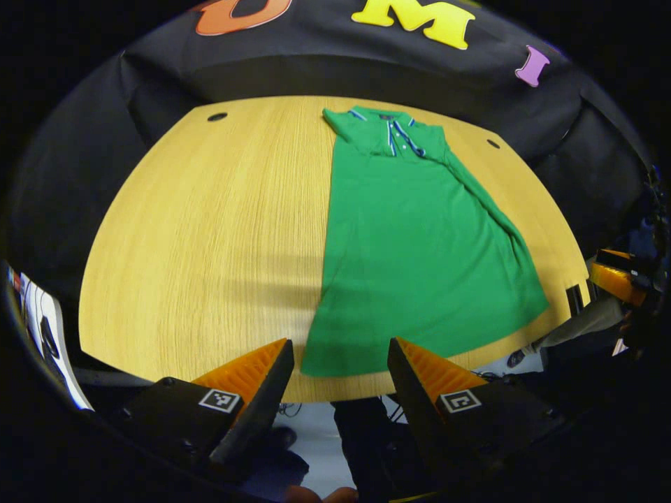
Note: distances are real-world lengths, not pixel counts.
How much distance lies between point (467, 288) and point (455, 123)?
2.118 feet

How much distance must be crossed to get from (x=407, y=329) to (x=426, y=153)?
345 millimetres

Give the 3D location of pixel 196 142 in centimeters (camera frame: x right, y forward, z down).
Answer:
(-28.5, 33.8, -25.1)

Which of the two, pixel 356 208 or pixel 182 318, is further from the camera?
pixel 356 208

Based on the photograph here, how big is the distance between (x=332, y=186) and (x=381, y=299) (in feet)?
0.59

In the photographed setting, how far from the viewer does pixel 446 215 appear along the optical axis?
0.938ft

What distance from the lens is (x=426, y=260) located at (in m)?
0.25

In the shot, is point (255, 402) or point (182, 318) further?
point (182, 318)

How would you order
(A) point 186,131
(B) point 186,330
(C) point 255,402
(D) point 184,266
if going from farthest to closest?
(A) point 186,131 → (D) point 184,266 → (B) point 186,330 → (C) point 255,402

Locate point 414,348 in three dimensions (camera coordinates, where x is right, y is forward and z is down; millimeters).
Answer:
(50, 123, 70)

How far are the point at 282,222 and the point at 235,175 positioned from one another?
129mm

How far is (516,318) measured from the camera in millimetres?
215

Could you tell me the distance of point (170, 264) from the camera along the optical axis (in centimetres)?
21.1

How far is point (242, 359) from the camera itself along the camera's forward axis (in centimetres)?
11.0

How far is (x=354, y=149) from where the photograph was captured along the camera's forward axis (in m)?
0.34

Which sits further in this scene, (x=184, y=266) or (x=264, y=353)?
(x=184, y=266)

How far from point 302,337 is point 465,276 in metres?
0.20

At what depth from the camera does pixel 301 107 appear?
1.474 feet

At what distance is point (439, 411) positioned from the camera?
5.8 centimetres

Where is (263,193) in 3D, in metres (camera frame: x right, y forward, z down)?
(-0.096, 0.275, -0.086)

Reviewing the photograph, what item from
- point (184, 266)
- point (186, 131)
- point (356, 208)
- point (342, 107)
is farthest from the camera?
point (342, 107)

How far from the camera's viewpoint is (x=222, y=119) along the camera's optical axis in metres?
0.40

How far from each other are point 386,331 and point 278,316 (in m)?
0.11
